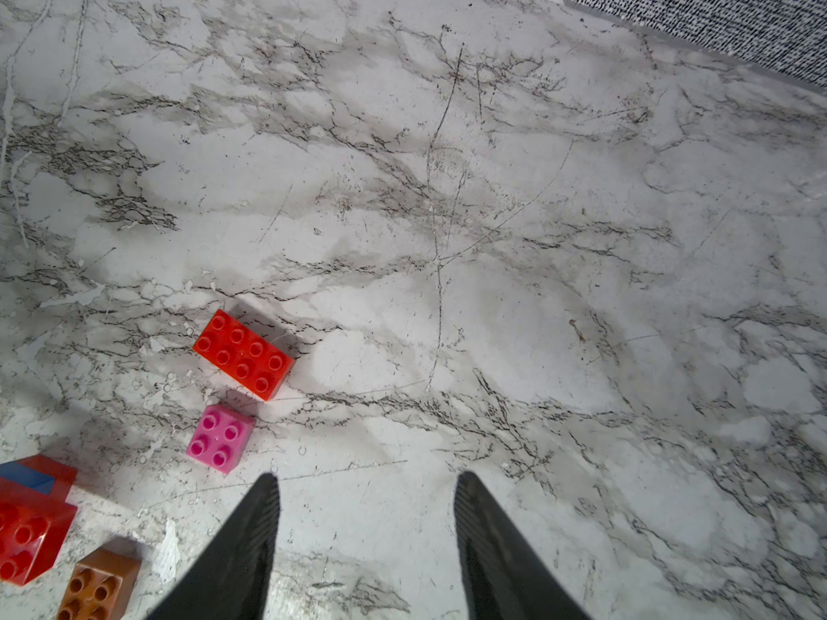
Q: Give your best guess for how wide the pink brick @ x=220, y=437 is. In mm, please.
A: 35 mm
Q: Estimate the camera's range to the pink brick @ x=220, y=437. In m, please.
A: 0.235 m
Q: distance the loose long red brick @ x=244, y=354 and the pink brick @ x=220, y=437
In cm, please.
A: 5.3 cm
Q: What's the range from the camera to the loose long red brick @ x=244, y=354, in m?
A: 0.247 m
